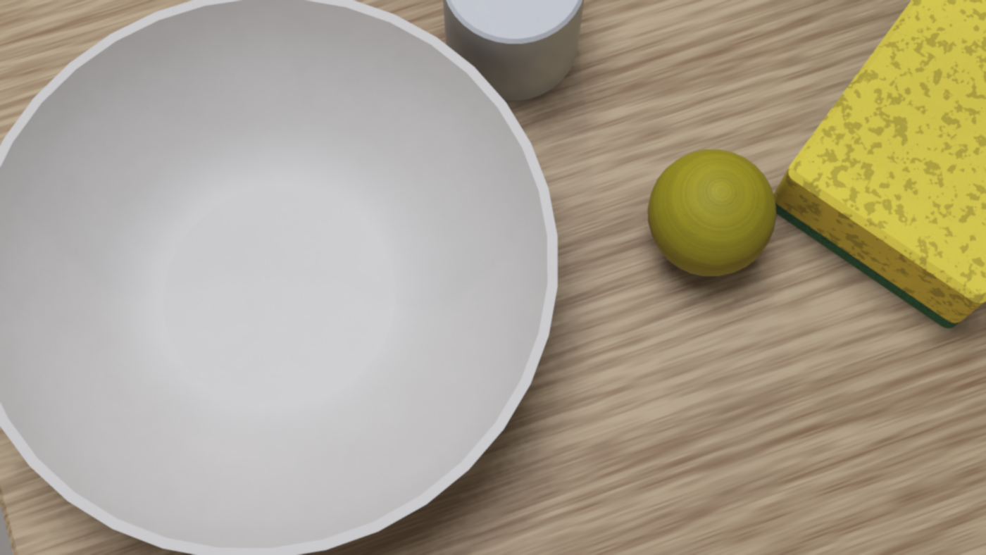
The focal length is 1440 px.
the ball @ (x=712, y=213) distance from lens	43.5 cm.
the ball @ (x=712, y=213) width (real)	3.9 cm.
